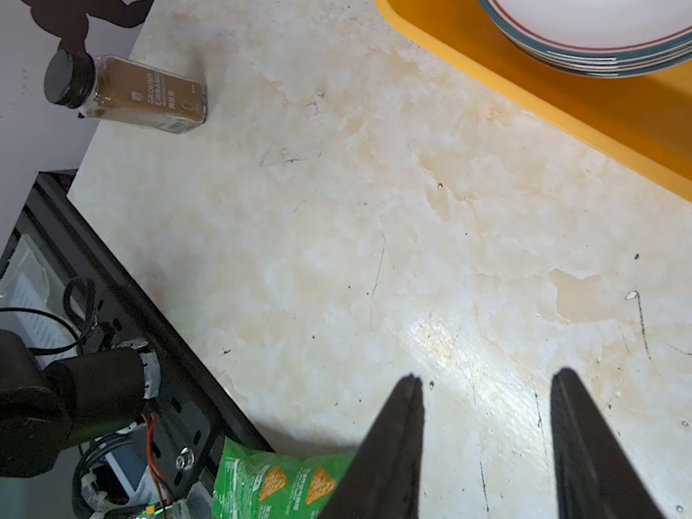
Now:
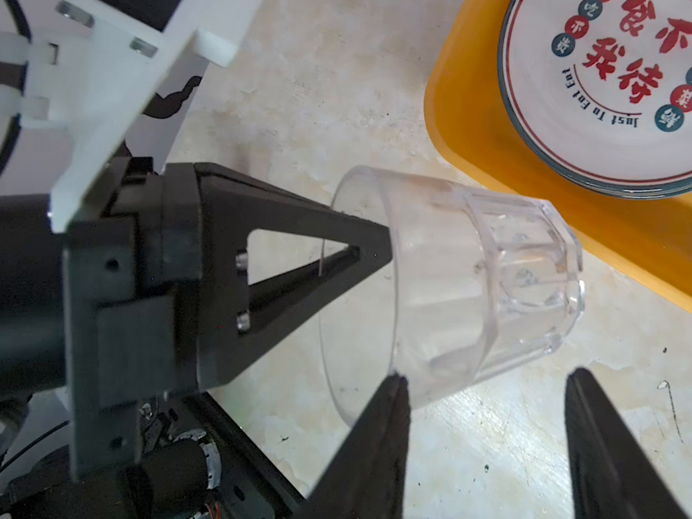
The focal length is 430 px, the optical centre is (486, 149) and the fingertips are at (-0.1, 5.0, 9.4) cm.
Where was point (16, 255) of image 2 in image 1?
out of view
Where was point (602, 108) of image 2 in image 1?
out of view
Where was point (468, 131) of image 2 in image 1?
[428, 15]
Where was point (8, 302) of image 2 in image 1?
out of view
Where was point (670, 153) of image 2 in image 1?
[656, 18]
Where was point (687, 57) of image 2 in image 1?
out of view
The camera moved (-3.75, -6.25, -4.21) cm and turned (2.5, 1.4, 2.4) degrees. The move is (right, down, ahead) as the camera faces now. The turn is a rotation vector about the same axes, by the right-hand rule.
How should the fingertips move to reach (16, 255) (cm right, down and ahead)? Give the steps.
Match in image 1: out of view, so can't triangulate
Estimated depth ≈ 12.0 cm
Right of the camera ≈ -13.2 cm
Down from the camera ≈ 2.8 cm
From the fingertips = (right, down, depth) − fingertips = (-13.2, 2.8, 12.0) − (-0.1, 5.0, 9.4) = (-13.1, -2.2, 2.6) cm
Would the fingertips close on that exact spot? no
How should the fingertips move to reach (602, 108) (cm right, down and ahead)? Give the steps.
Match in image 1: out of view, so can't triangulate
Estimated depth ≈ 31.2 cm
Right of the camera ≈ 8.4 cm
Down from the camera ≈ -2.8 cm
From the fingertips = (right, down, depth) − fingertips = (8.4, -2.8, 31.2) − (-0.1, 5.0, 9.4) = (8.5, -7.8, 21.8) cm
Would the fingertips close on that exact spot? no
